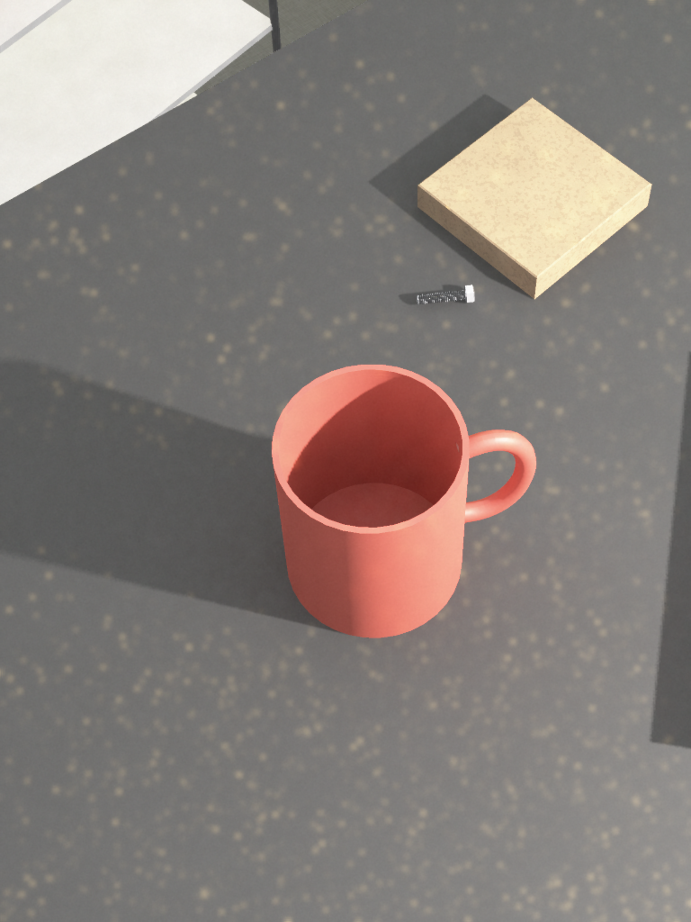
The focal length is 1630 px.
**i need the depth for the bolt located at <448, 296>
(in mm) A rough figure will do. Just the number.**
907

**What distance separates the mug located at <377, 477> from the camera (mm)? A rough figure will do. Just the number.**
845

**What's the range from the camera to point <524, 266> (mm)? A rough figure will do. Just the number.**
898

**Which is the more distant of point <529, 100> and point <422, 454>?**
point <529, 100>

